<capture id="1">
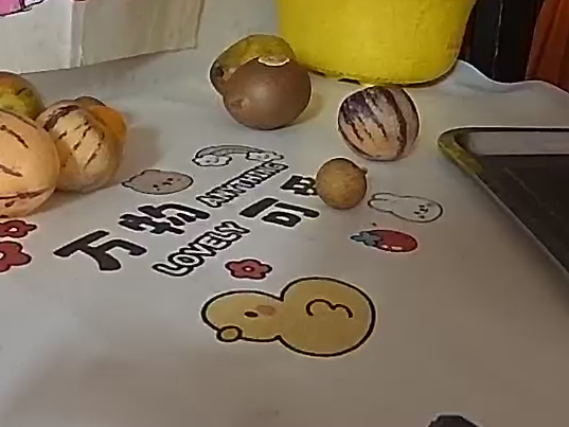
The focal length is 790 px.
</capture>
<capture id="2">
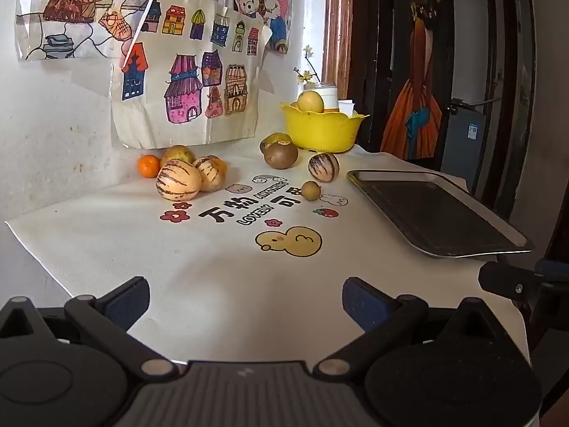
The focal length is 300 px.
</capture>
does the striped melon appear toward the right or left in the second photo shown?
left
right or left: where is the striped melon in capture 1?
left
